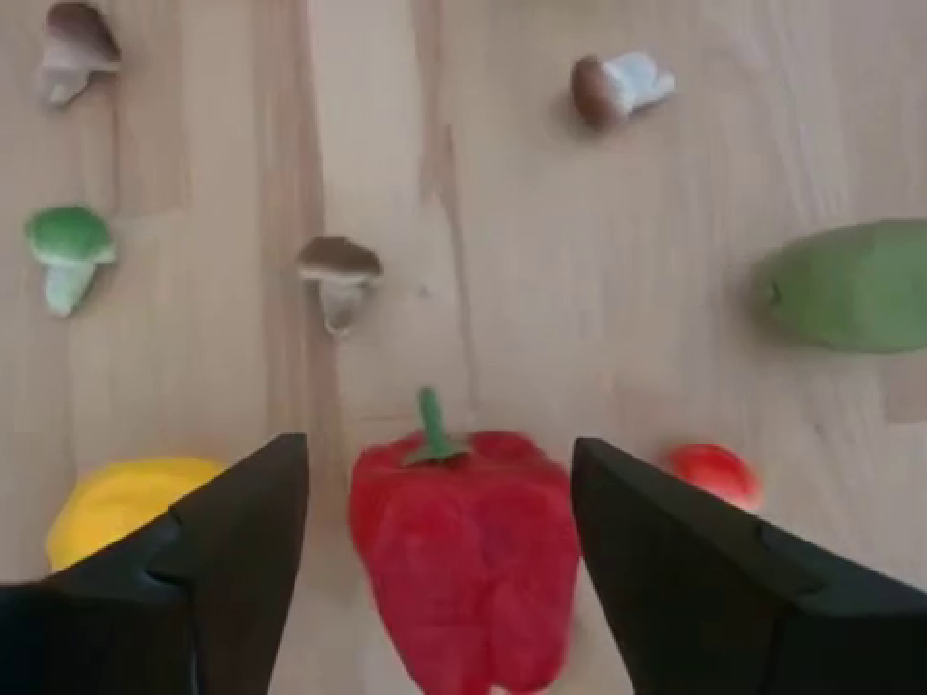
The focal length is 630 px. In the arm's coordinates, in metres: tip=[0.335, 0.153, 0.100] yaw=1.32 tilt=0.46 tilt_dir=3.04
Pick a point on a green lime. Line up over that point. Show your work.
Green lime: pixel (877, 284)
Going straight down, the gripper lands at: (445, 439)
Offset right in the picture ~ 0.127 m
Offset up in the picture ~ 0.046 m
Picture right, in the arm's axes = (cos(yaw), sin(yaw)) = (cos(1.32), sin(1.32)) = (0.248, 0.969)
Picture up, in the arm's axes = (-sin(yaw), cos(yaw)) = (-0.969, 0.248)
Move = offset right * picture right + offset up * picture up = 0.127 * (0.248, 0.969) + 0.046 * (-0.969, 0.248) = (-0.013, 0.134) m
Target = tip + move = (0.335, 0.153) + (-0.013, 0.134) = (0.322, 0.287) m
Length of the move = sqrt((-0.013)**2 + 0.134**2) = 0.135 m
Already lined up (within 0.02 m)? 0.135 >= 0.02, so no
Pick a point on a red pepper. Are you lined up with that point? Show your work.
Red pepper: pixel (464, 551)
Going straight down, the gripper lands at: (445, 439)
Offset right in the picture ~ 0.005 m
Offset up in the picture ~ -0.026 m
Picture right, in the arm's axes = (cos(yaw), sin(yaw)) = (cos(1.32), sin(1.32)) = (0.248, 0.969)
Picture up, in the arm's axes = (-sin(yaw), cos(yaw)) = (-0.969, 0.248)
Move = offset right * picture right + offset up * picture up = 0.005 * (0.248, 0.969) + (-0.026) * (-0.969, 0.248) = (0.026, -0.002) m
Target = tip + move = (0.335, 0.153) + (0.026, -0.002) = (0.361, 0.151) m
Length of the move = sqrt(0.026**2 + (-0.002)**2) = 0.026 m
Lined up (within 0.02 m)? 0.026 >= 0.02, so no
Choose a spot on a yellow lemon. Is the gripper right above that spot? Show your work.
Yellow lemon: pixel (124, 506)
Going straight down, the gripper lands at: (445, 439)
Offset right in the picture ~ -0.090 m
Offset up in the picture ~ -0.020 m
Picture right, in the arm's axes = (cos(yaw), sin(yaw)) = (cos(1.32), sin(1.32)) = (0.248, 0.969)
Picture up, in the arm's axes = (-sin(yaw), cos(yaw)) = (-0.969, 0.248)
Move = offset right * picture right + offset up * picture up = -0.090 * (0.248, 0.969) + (-0.020) * (-0.969, 0.248) = (-0.003, -0.092) m
Target = tip + move = (0.335, 0.153) + (-0.003, -0.092) = (0.332, 0.061) m
Length of the move = sqrt((-0.003)**2 + (-0.092)**2) = 0.092 m
Lined up (within 0.02 m)? 0.092 >= 0.02, so no
